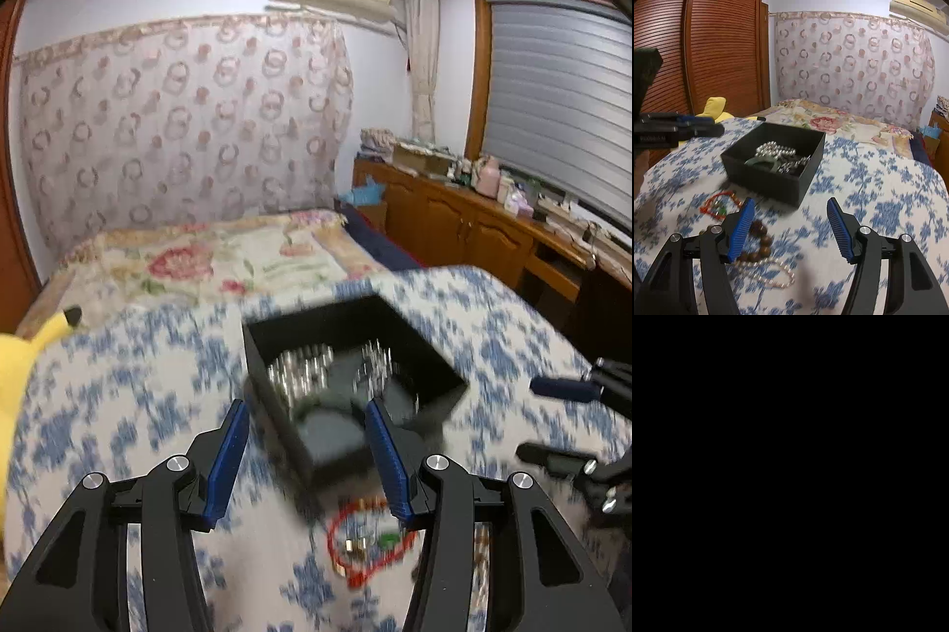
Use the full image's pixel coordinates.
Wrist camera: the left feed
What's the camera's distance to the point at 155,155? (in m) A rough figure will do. 1.49 m.
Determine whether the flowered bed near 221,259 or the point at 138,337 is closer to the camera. The point at 138,337.
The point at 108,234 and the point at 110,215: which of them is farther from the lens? The point at 110,215.
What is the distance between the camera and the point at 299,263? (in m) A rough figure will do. 1.04 m.
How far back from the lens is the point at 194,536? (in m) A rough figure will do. 0.14 m.
